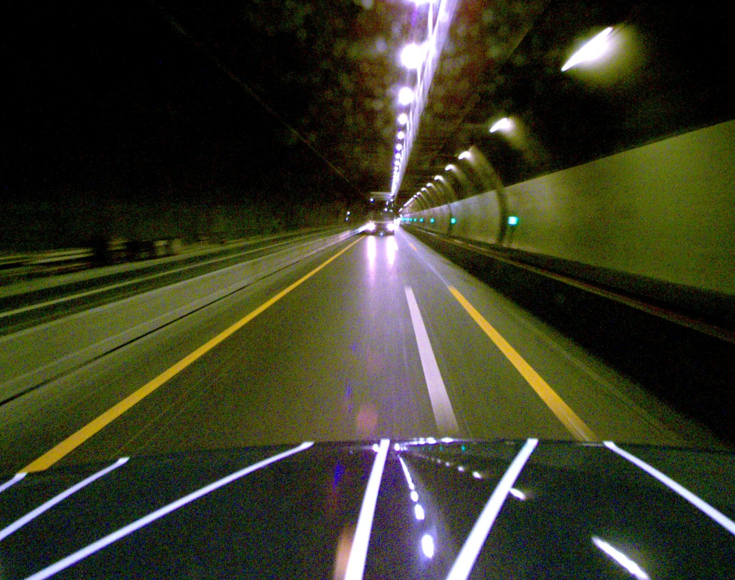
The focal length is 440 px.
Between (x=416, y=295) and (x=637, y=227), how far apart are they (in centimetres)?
583

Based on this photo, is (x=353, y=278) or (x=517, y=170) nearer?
(x=353, y=278)

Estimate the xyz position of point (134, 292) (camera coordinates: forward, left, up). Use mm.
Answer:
(10946, 5614, -1)

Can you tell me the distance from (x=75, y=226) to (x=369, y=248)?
504 inches

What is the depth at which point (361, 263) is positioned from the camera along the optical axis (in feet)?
52.2

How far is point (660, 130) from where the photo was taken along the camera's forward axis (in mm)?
8355

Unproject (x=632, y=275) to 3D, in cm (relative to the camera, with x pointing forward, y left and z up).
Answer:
(1033, -641, 35)

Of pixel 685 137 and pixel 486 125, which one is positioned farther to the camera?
pixel 486 125

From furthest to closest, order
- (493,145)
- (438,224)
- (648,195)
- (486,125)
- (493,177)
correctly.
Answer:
(438,224) > (493,177) > (493,145) > (486,125) > (648,195)

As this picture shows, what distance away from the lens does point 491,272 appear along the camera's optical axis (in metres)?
12.9

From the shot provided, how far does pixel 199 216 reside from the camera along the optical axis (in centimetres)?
2473

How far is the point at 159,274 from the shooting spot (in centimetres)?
1432

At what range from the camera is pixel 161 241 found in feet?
62.5

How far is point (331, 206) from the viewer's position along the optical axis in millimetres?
75659

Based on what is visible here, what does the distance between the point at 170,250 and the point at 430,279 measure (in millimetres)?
12224

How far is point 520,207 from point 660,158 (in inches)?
427

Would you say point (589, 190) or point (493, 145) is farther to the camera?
point (493, 145)

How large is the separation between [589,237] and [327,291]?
816 centimetres

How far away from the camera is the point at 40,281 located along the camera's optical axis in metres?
11.7

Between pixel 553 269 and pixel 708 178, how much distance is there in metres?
5.30

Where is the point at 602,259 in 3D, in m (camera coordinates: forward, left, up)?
(11.84, -6.53, 0.85)

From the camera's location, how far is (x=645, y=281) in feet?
32.0

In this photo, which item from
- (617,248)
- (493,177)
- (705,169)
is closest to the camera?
(705,169)
